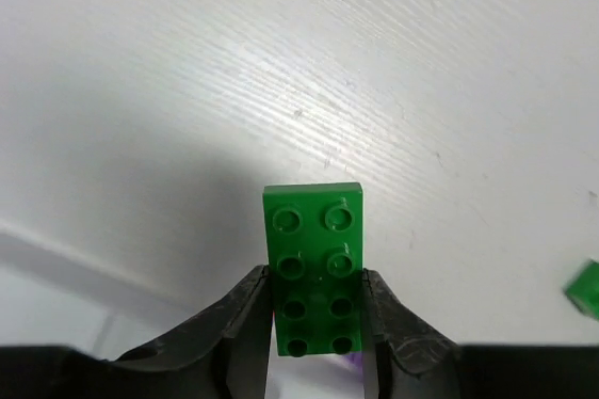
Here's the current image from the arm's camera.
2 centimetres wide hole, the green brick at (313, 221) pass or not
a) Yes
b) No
b

